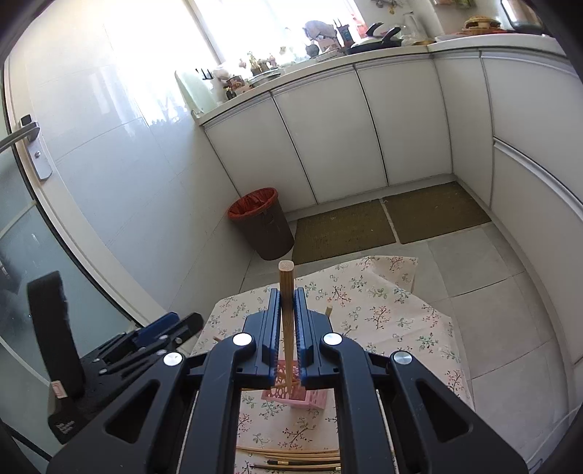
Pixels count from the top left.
Compare the depth of pixel (195, 263) and the wooden chopstick seen at (287, 292). Which is farther?
Pixel (195, 263).
Please give distance of pixel (195, 263) from the wooden chopstick seen at (287, 292).
0.804 m.
What is the depth value of pixel (256, 110)?
0.933 m.
I want to know how far pixel (306, 290) is from the camera.
0.541 m.
Pixel (198, 126) vs pixel (97, 267), which is nearer the lens?
Pixel (97, 267).
depth from camera for pixel (418, 133)
0.872 m.
